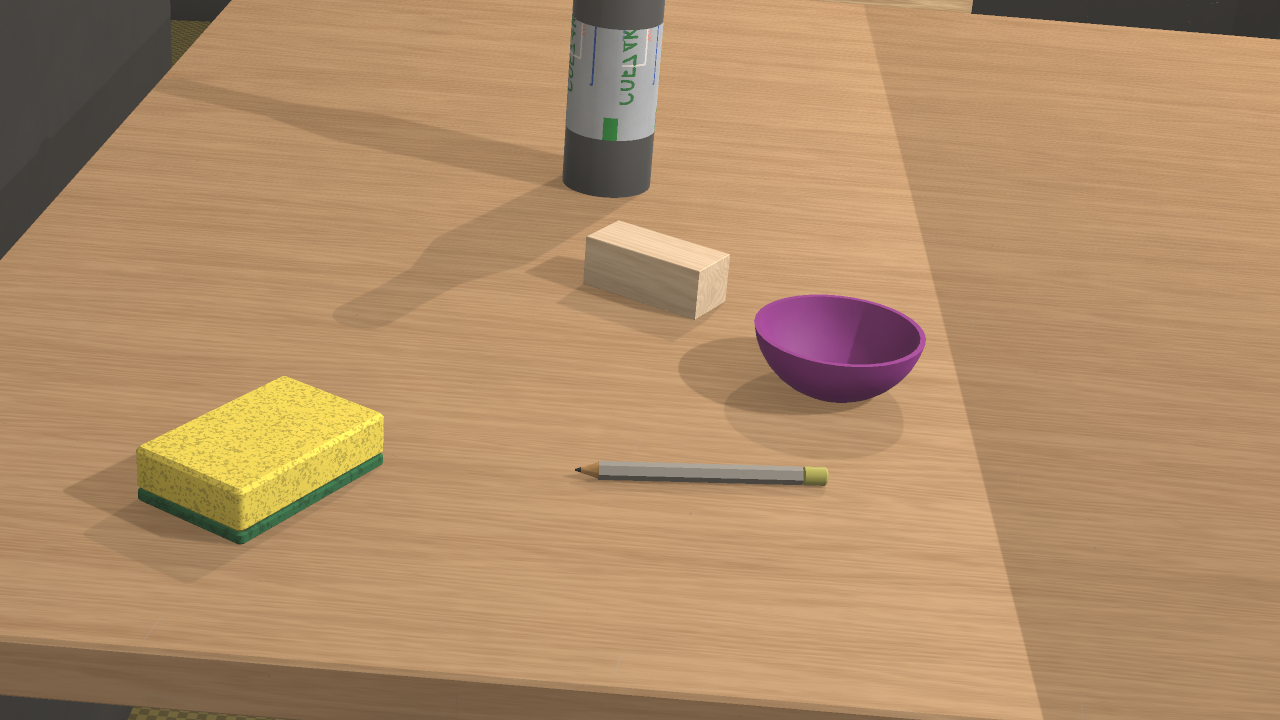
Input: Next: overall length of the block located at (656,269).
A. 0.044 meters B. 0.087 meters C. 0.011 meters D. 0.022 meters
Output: B
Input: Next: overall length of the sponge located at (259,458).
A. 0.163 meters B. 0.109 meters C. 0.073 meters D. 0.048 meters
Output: B
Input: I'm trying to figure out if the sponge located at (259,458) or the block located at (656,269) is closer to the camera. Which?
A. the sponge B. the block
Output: A
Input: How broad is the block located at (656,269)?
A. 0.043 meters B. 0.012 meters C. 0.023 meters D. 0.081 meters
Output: A
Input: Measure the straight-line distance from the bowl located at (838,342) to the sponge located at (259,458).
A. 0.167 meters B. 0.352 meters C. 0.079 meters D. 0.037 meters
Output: B
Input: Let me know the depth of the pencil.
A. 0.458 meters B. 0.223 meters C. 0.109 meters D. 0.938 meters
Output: D
